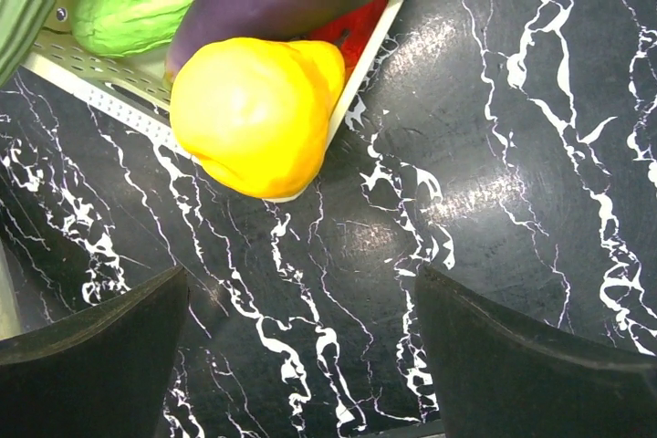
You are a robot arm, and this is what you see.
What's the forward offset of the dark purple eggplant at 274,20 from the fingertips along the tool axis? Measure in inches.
4.3in

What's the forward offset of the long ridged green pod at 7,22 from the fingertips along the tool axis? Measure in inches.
5.1in

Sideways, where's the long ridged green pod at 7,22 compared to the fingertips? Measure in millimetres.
left 150mm

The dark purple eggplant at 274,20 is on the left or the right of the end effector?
left

